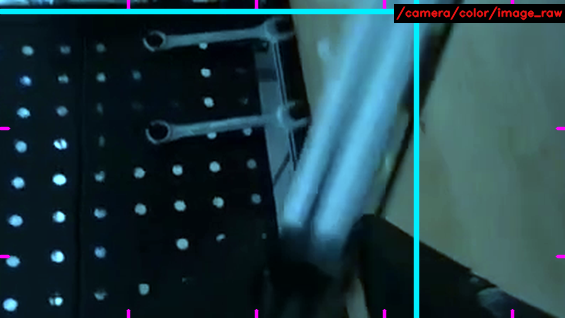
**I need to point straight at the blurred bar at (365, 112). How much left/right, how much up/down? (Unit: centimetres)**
right: 0.9 cm / up: 3.1 cm

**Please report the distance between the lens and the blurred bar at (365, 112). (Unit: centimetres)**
9.7 cm

